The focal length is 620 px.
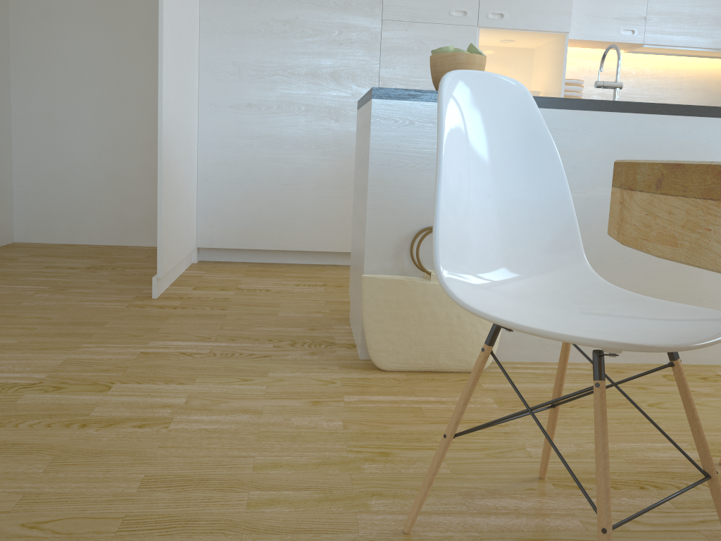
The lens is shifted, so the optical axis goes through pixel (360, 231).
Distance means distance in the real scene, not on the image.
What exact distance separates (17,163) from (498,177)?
4065 millimetres

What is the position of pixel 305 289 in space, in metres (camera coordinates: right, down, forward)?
(-0.29, 0.31, 3.30)

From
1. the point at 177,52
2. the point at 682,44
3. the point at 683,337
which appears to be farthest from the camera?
the point at 682,44

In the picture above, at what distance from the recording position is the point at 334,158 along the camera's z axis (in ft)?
12.8

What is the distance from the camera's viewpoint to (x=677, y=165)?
415 mm

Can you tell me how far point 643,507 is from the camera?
1.33 meters

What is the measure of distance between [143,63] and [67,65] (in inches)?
20.2

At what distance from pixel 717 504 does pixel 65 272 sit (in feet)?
10.8

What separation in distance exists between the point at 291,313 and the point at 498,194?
171 cm

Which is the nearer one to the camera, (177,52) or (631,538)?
(631,538)

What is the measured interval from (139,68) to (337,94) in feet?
4.88

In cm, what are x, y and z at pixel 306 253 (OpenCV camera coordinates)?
(-35, 15, 406)

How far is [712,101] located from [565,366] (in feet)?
13.9

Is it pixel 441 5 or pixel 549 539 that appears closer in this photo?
pixel 549 539

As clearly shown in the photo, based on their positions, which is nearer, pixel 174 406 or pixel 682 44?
pixel 174 406

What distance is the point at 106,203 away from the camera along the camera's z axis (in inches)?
173

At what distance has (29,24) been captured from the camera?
4.22m

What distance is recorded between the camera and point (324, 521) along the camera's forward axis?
1.23m

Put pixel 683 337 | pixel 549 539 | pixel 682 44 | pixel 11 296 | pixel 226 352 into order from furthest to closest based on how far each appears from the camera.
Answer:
pixel 682 44, pixel 11 296, pixel 226 352, pixel 549 539, pixel 683 337

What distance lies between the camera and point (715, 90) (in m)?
4.68

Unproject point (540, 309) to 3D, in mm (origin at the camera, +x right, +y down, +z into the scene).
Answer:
(336, 146, 1164)

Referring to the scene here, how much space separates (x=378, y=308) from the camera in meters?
2.07

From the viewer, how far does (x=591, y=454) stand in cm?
157
